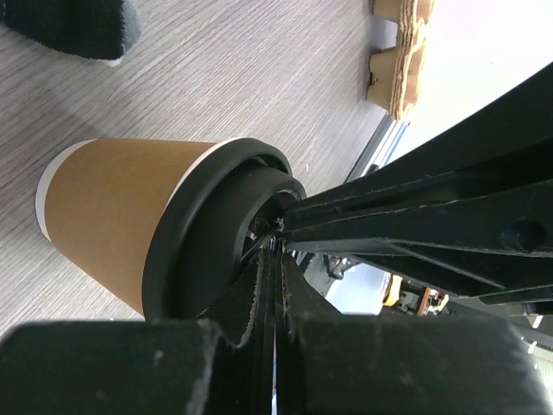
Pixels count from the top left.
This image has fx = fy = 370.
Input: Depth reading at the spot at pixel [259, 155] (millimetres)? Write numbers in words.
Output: One hundred forty-four millimetres
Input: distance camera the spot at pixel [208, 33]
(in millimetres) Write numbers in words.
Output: Two hundred thirty-four millimetres
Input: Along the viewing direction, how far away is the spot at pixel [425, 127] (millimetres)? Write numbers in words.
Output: Seven hundred seventy millimetres
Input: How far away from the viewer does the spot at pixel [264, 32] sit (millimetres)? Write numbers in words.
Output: Two hundred eighty-three millimetres
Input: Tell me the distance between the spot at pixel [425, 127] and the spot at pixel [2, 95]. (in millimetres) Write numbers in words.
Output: Seven hundred sixty-one millimetres
